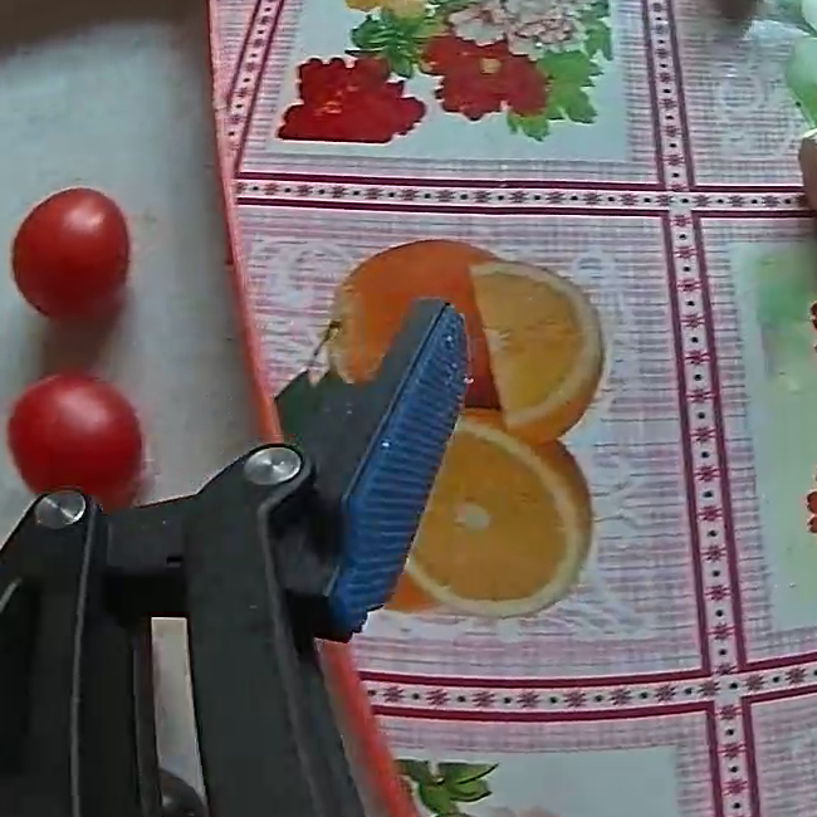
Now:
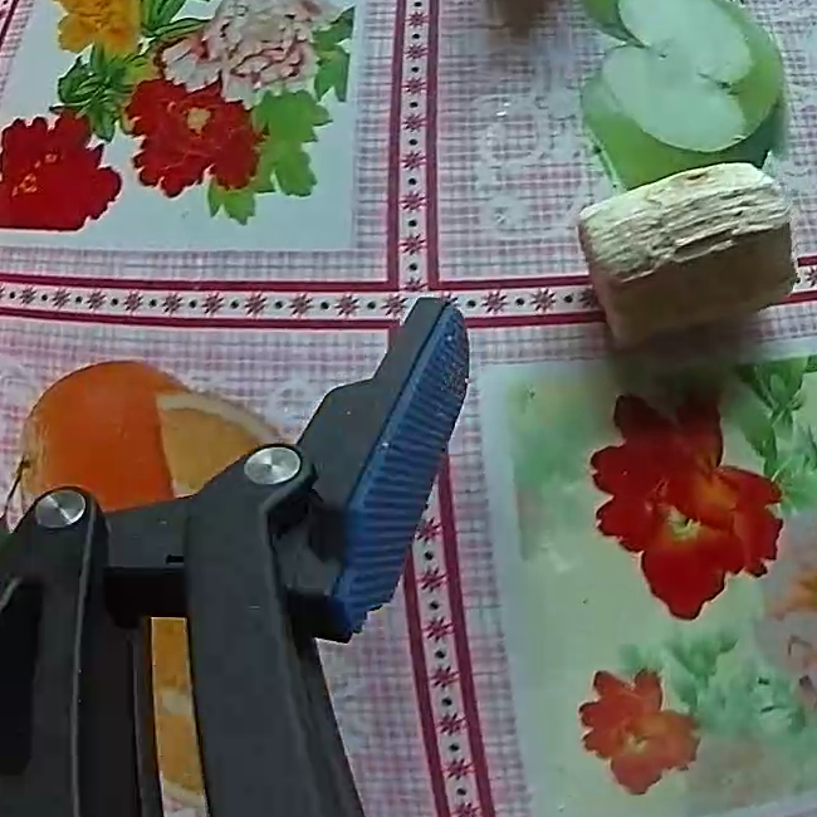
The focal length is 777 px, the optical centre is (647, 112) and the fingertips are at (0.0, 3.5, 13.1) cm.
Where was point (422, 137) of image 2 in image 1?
[673, 88]
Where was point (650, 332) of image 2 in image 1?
out of view
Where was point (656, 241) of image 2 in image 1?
out of view
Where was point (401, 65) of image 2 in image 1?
[650, 38]
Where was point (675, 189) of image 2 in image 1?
out of view
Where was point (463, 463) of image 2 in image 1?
[721, 309]
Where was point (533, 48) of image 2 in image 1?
[746, 32]
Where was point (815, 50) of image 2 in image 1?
out of view
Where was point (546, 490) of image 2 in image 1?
[781, 330]
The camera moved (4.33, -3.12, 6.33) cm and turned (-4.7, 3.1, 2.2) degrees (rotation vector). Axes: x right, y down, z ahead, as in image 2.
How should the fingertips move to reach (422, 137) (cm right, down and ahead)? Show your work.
In image 1: (673, 88)
Lens distortion: small
Corrected for the turn = (673, 88) rotated by (4.7, -3.1, -2.2) degrees = (629, 24)
Disparity in x = 629 - 422 = 207 px
Pixels from centre = 629 - 647 = -18 px
Depth = (focal length · move right - pixels from centre · move ahead) / disparity = (777 · 4.33 - (-18) · 6.33) / 207 = (3364.41 - (-113.94)) / 207 = 3478.35 / 207 = 16.8 cm
Right of the camera = (x - centre x) · depth / focal length = (422 - 647) · 16.8 / 777 = -4.9 cm
Down from the camera = (y - centre y) · depth / focal length = (137 - 112) · 16.8 / 777 = 0.5 cm
Offset = (right, down, depth) - fingertips = (-4.9, 0.5, 16.8) - (0.0, 3.5, 13.1) = (-4.9, -3.0, 3.7) cm
Between the fingers? no
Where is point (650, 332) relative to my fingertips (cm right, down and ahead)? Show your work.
In image 1: out of view, so can't triangulate
Estimated depth ≈ 13.8 cm
Right of the camera = (x - centre x) · depth / focal length = (650 - 647) · 13.8 / 777 = 0.1 cm
Down from the camera = (y - centre y) · depth / focal length = (332 - 112) · 13.8 / 777 = 3.9 cm
Offset = (right, down, depth) - fingertips = (0.1, 3.9, 13.8) - (0.0, 3.5, 13.1) = (0.1, 0.4, 0.7) cm
Between the fingers? maybe
